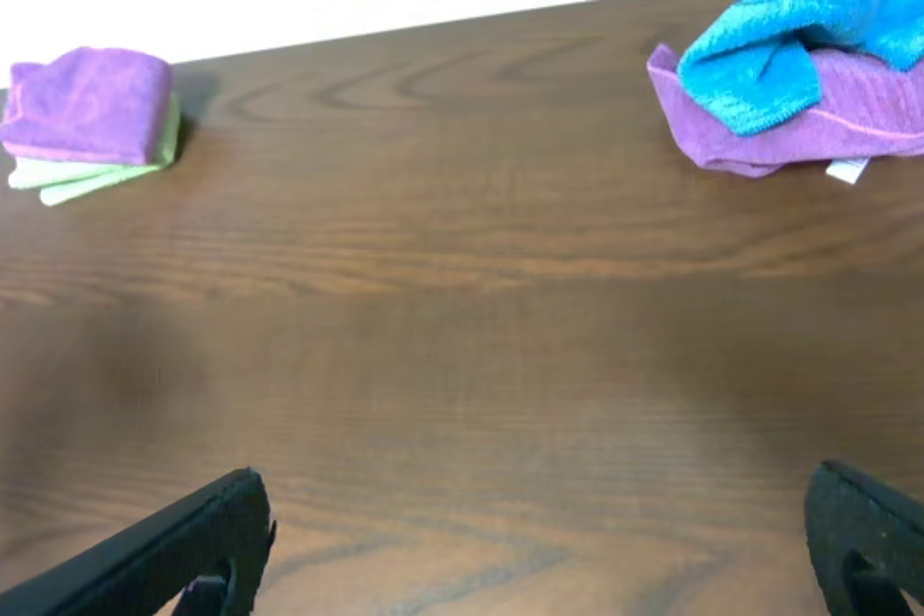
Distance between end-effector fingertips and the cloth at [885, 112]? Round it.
0.40 metres
